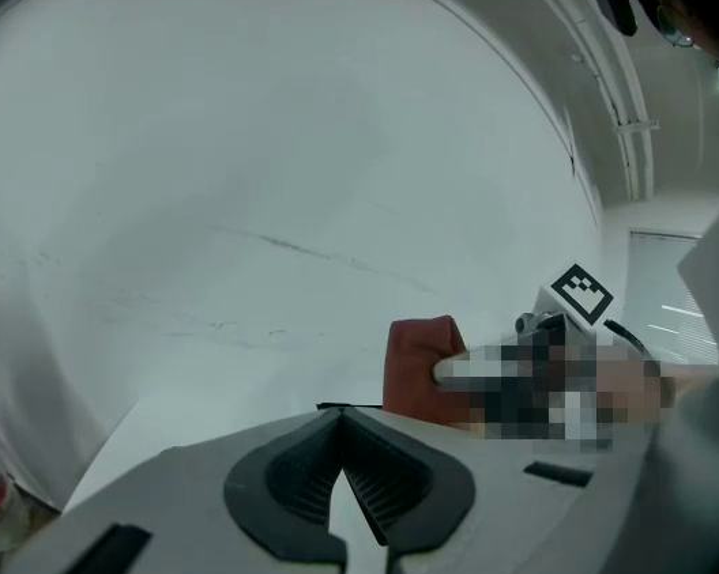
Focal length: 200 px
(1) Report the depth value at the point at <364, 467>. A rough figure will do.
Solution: approx. 3 in
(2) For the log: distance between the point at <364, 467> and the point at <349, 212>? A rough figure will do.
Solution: approx. 13 in
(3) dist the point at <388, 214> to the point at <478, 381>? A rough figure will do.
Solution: approx. 12 in
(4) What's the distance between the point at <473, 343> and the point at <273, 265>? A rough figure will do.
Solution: approx. 20 in
